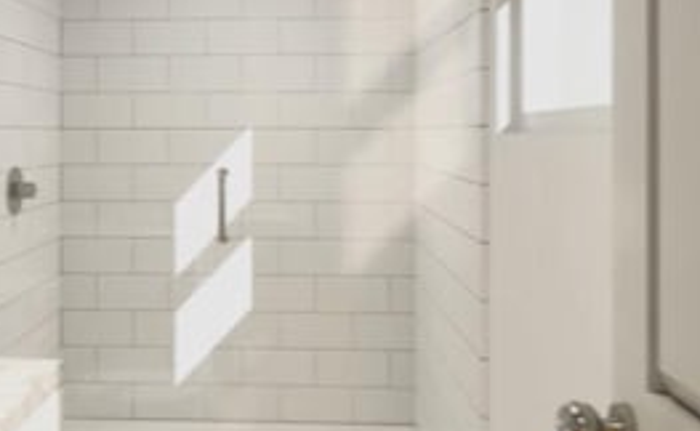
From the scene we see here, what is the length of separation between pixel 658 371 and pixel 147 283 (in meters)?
2.23

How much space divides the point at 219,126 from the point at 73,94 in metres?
0.49

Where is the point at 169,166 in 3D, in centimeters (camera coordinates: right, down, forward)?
(-59, -16, 287)

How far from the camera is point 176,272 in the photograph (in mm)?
2895

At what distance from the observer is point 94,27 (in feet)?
9.21

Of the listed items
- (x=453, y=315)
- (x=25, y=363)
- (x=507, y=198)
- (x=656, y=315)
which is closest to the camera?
(x=656, y=315)

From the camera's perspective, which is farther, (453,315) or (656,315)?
(453,315)

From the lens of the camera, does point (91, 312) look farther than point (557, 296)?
Yes

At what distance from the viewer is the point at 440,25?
261 cm

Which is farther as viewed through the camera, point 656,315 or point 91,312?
point 91,312

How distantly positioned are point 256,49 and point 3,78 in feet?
2.62

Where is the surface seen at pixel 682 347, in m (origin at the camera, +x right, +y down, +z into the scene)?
(0.28, 0.11, 0.79)

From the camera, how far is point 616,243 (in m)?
0.94

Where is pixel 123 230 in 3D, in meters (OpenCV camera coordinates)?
(-0.73, 0.04, 2.86)

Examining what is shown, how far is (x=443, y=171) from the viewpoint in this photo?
8.61 ft

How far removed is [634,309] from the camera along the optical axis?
2.92 feet

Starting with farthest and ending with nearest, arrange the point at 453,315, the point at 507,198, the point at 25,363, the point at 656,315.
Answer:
the point at 453,315
the point at 507,198
the point at 25,363
the point at 656,315

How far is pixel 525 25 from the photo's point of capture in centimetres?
195

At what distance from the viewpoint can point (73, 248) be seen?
2.85 m

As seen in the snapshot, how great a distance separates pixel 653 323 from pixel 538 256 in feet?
2.85

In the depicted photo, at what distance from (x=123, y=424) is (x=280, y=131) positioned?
1072 millimetres

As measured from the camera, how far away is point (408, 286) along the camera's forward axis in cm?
305

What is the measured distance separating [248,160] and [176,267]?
416mm
